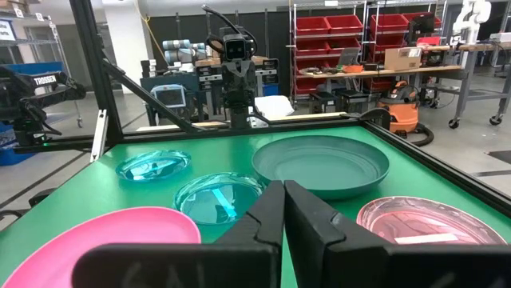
<question>Pick the bright pink plate located at (140, 224) as your reference: is the shiny round cyan dish located at (217, 196) to the left or to the right in the frame?</question>
<answer>right</answer>
<question>Advancing 40 centimetres: do the gripper fingertips pass the shiny round cyan dish located at (217, 196)? Reply YES or NO.</question>
<answer>YES</answer>
